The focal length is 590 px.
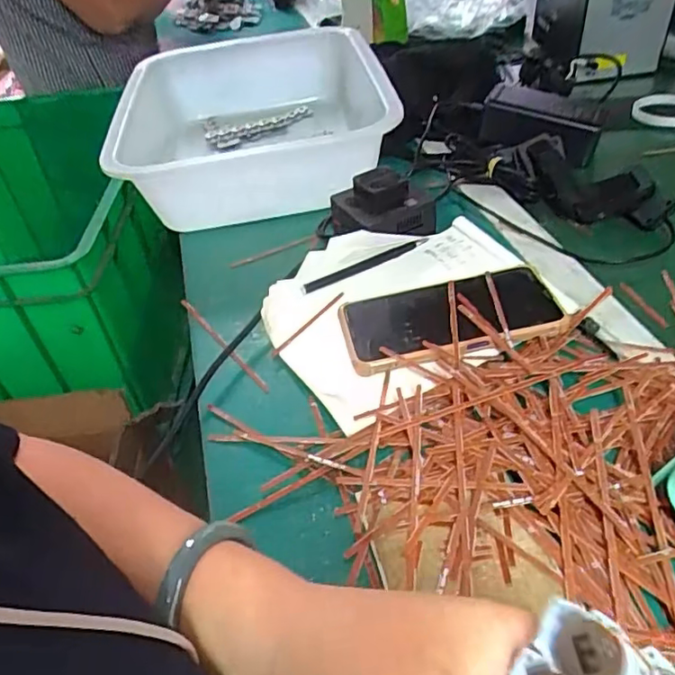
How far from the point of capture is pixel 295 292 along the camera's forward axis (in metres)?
0.496

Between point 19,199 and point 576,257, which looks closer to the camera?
point 576,257

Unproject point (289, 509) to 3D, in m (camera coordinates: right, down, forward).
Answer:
(-0.030, 0.106, 0.364)

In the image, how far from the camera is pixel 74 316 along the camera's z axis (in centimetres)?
72.3

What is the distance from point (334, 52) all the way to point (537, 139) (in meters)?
0.316

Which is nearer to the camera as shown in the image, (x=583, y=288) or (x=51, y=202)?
(x=583, y=288)

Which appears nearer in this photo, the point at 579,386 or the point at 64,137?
the point at 579,386

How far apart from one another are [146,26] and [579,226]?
1176 mm

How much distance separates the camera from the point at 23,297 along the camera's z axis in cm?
69.8

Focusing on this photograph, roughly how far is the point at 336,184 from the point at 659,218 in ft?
1.004

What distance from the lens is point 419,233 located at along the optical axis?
54.4 cm

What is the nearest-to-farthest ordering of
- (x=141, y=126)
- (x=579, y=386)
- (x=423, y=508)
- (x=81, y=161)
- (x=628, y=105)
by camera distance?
(x=423, y=508), (x=579, y=386), (x=628, y=105), (x=141, y=126), (x=81, y=161)

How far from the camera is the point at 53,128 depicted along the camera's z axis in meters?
1.159

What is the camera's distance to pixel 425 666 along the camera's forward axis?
0.589ft

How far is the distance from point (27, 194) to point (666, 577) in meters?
1.286

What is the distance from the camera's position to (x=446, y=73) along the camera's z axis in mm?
711

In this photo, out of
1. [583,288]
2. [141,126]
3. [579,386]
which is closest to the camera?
[579,386]

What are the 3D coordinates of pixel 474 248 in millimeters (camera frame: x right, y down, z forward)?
(123, -80, 530)

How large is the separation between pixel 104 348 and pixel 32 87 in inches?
32.31

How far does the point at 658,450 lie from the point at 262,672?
27.9 centimetres

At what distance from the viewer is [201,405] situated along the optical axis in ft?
1.418

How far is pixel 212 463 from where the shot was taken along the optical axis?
400 millimetres

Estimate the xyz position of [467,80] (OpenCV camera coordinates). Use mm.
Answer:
(158, -312, 716)
